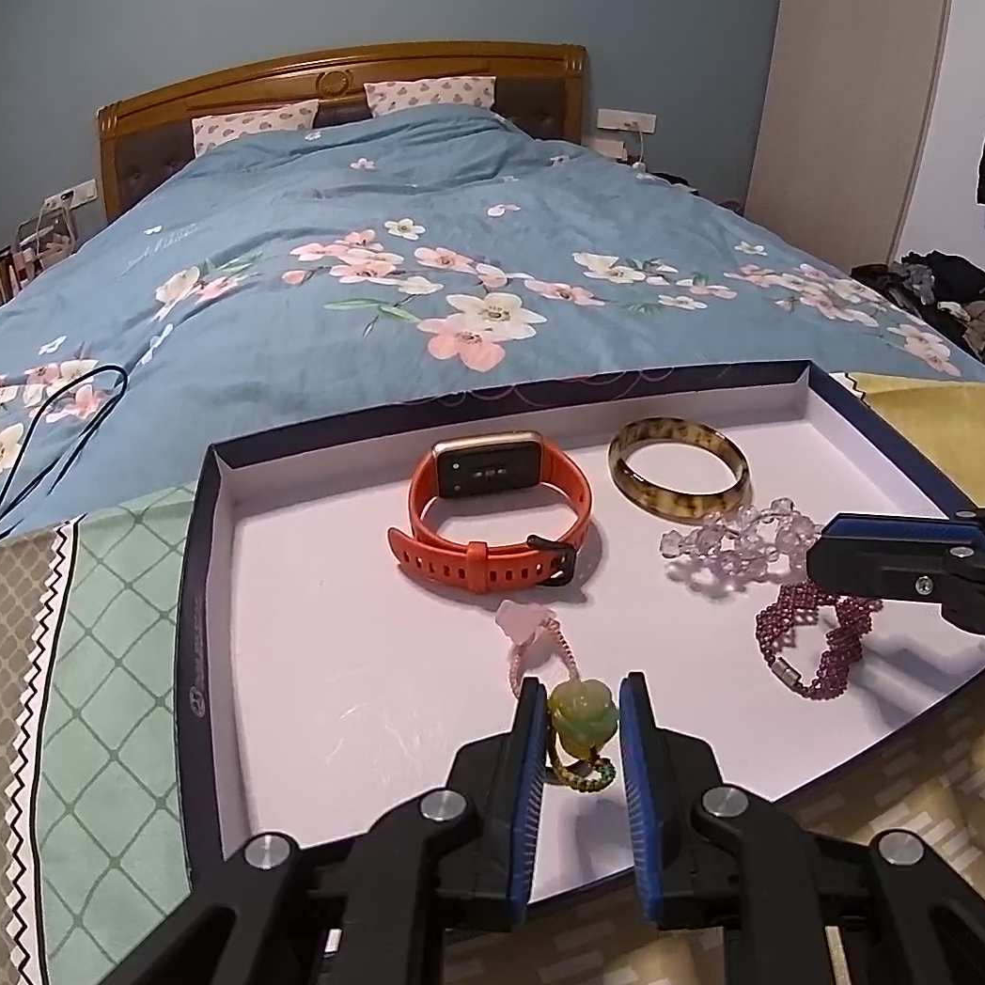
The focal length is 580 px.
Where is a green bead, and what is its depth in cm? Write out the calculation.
Pixel: (586, 718)
Opposite edges: (570, 680), (597, 749)
Size in the image = √((597 − 570)² + (749 − 680)²) = 74 px
Real size ≈ 1.6 cm
Distance = focal length × real size ÷ size in the image = 580 × 1.6 ÷ 74 = 12.5 cm
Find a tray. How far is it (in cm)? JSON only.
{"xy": [336, 680], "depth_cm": 16.4}
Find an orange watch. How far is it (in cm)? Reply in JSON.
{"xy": [513, 459], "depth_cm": 21.8}
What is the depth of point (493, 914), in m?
0.064
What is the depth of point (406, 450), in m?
0.229
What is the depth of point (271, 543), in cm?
19.9
